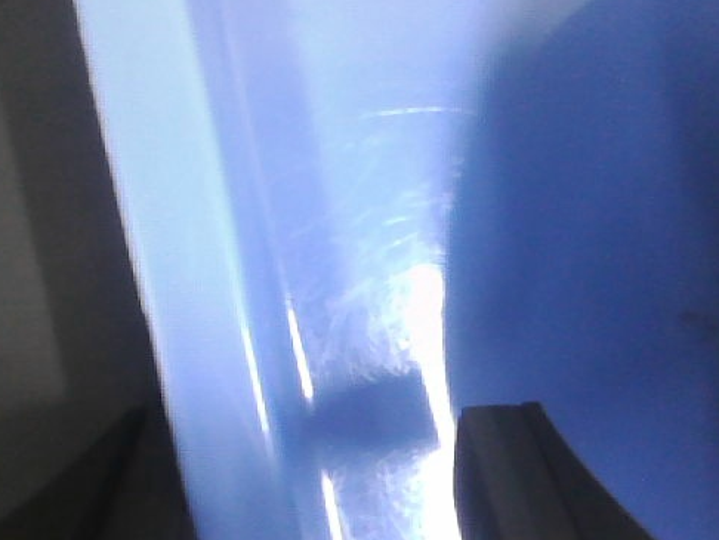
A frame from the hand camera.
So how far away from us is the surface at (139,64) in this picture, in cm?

Maybe 10.3 cm.

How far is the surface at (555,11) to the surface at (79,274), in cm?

roughly 10.6 cm

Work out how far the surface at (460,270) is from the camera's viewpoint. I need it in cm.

Estimated at 14.6 cm.

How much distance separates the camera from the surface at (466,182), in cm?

Approximately 14.6 cm.

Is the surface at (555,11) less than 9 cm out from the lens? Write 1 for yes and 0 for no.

0

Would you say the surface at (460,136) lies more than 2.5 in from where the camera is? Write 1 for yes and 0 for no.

1

